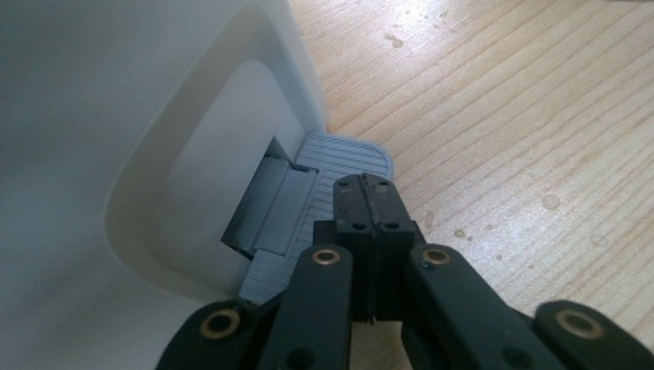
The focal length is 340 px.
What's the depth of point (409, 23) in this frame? about 17.9 centimeters
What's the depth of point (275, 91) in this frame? about 11.3 centimeters
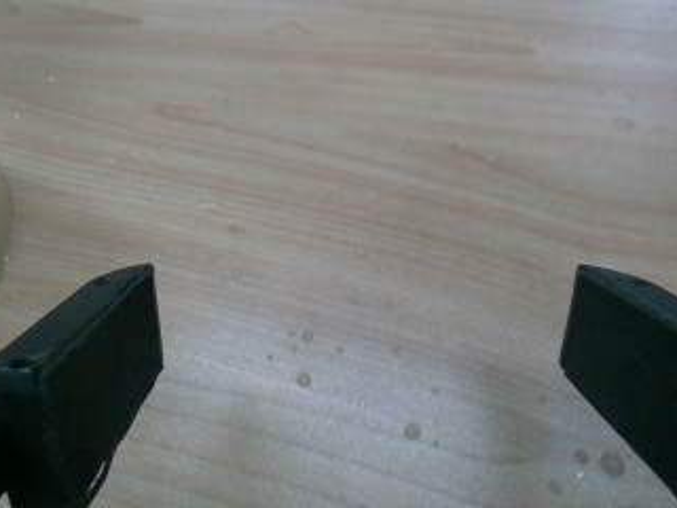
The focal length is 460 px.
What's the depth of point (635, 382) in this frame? about 7.7 centimeters
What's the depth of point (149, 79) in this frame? about 19.1 centimeters
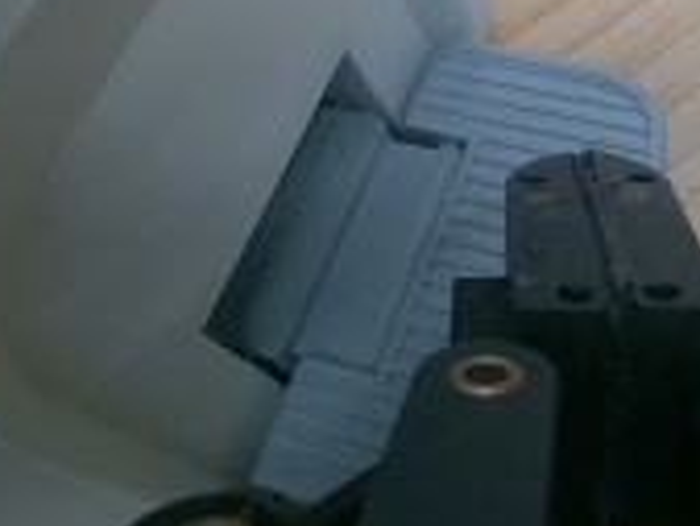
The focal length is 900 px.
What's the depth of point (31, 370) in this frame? about 8.6 centimeters
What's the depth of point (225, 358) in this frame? about 9.7 centimeters
